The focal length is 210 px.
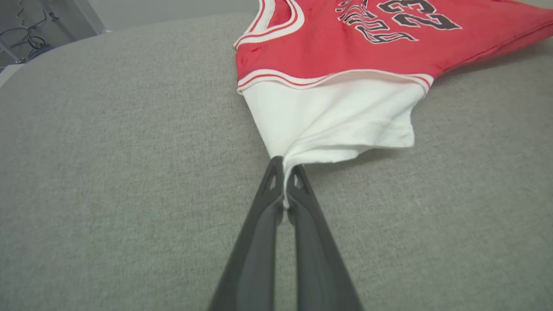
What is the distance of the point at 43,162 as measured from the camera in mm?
173

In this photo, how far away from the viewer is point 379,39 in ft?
0.731

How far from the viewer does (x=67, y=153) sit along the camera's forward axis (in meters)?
0.175

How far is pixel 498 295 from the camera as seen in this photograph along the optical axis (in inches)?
4.91

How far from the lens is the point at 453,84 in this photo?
20.5cm

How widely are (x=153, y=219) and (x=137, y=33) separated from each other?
0.264 meters

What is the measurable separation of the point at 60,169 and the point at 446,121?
333mm

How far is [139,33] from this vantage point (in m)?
0.277

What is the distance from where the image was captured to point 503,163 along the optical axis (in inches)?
6.37

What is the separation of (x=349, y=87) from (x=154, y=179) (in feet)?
0.576

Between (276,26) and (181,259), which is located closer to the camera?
(181,259)

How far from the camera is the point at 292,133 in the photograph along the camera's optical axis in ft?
0.510

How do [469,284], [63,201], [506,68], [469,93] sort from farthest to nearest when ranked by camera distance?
[506,68] > [469,93] > [63,201] > [469,284]

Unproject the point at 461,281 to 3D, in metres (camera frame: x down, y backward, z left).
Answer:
(0.086, -0.128, -0.119)

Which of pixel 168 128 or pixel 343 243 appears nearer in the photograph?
pixel 343 243

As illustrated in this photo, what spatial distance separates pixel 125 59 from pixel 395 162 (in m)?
0.303

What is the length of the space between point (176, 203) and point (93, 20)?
1.960ft

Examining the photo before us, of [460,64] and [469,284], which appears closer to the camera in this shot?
[469,284]

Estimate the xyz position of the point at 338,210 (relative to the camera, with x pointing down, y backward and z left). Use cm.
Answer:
(4.3, -14.7, -4.3)

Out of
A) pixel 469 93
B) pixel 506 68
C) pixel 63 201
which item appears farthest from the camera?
pixel 506 68

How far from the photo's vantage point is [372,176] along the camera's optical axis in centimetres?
15.8

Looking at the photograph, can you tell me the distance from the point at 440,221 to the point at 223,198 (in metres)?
0.154

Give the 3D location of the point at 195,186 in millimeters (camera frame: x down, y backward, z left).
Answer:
(28, -156, 60)
